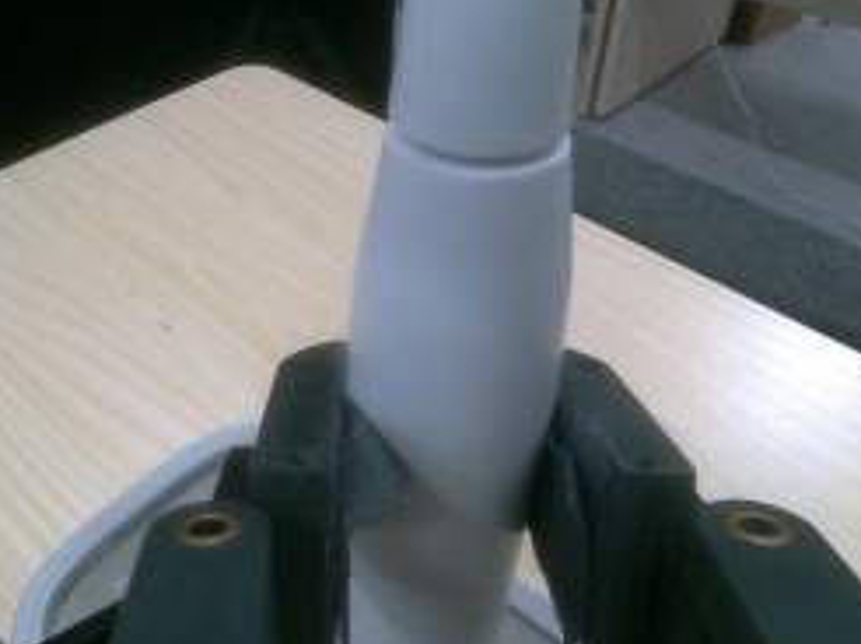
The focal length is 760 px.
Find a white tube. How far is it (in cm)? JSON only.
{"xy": [463, 264], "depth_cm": 7.8}
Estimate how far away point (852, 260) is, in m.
1.50
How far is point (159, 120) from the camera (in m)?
0.49
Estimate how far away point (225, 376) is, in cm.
33.6
